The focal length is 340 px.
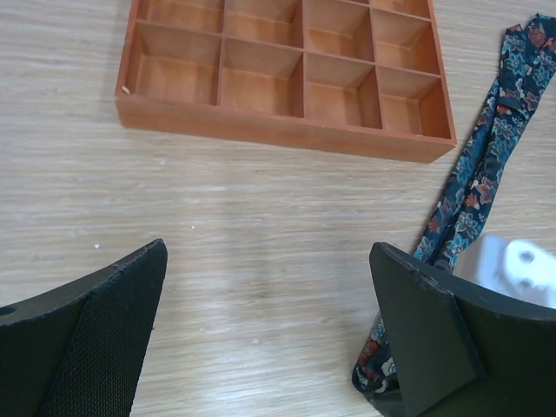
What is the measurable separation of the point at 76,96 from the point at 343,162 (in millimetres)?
280

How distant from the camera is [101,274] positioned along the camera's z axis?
0.344 feet

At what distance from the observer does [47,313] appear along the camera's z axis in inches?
2.97

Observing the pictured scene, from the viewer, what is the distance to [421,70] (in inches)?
16.76

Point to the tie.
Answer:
(473, 190)

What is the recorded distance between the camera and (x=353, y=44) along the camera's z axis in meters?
0.427

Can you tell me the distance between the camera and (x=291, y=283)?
1.062 feet

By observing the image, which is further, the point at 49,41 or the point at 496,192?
the point at 496,192

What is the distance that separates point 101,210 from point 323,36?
1.080 ft

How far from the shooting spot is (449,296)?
0.088 meters

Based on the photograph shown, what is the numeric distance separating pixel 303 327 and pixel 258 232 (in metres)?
0.098

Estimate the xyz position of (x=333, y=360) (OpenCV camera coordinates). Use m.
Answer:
(0.050, 0.137, 0.311)

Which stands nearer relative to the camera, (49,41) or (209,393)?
(209,393)

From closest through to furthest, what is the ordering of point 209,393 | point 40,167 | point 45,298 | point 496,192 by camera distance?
point 45,298 → point 209,393 → point 40,167 → point 496,192

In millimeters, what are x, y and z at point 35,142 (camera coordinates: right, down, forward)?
(-221, -62, 306)

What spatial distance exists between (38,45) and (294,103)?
0.860ft

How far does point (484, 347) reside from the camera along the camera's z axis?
0.239 feet

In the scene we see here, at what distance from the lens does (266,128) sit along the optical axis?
0.334 metres
